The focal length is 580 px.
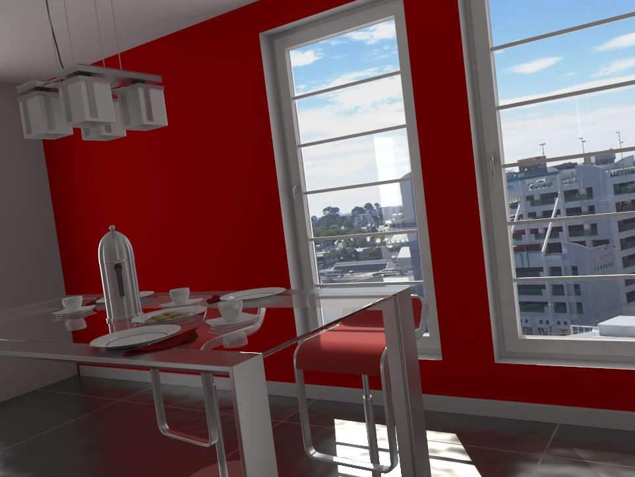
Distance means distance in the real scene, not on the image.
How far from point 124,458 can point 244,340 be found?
238 centimetres

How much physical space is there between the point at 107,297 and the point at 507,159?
2.24 meters

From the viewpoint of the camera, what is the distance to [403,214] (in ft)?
11.5

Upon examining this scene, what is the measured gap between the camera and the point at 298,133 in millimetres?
3841

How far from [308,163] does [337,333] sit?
1.70 meters

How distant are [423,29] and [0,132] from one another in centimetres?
361

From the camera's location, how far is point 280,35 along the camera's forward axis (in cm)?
383

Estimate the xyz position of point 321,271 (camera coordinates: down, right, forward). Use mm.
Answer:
(218, 26, 3869)

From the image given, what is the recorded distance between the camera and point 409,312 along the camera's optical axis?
1.71m

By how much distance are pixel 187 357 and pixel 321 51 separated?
2.89 meters

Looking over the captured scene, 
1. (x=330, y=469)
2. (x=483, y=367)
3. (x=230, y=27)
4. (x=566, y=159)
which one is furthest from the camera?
(x=230, y=27)

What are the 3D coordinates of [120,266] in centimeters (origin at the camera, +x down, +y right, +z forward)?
(8, -58, 171)

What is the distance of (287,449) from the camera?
3.09 m

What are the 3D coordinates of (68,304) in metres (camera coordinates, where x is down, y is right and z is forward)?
(0.23, -0.85, 2.00)

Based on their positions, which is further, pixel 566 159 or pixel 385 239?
pixel 385 239

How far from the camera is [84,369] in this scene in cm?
518

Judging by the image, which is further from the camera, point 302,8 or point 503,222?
point 302,8

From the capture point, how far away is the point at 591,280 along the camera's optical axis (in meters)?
2.99

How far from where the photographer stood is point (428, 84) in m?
3.20

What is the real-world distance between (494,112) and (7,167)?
393 centimetres

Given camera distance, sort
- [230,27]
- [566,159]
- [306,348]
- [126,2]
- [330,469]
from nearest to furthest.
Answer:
[306,348] < [330,469] < [566,159] < [126,2] < [230,27]

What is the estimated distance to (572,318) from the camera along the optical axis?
3060 mm

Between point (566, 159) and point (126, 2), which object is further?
point (126, 2)
